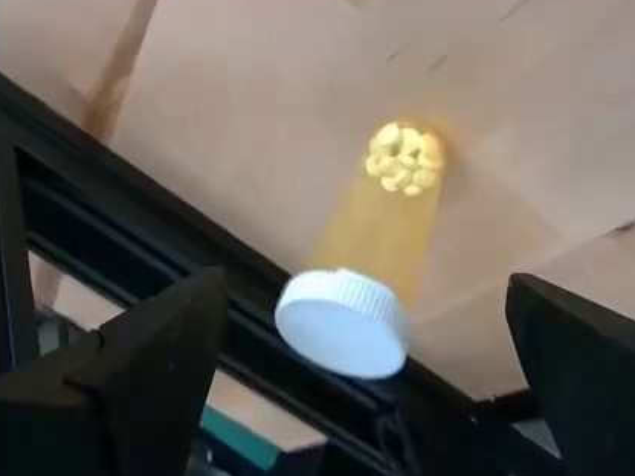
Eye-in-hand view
wrist-cam TCP alignment to the yellowish pill bottle located at 370,238 ... Left 0.1 cm and up 1.3 cm
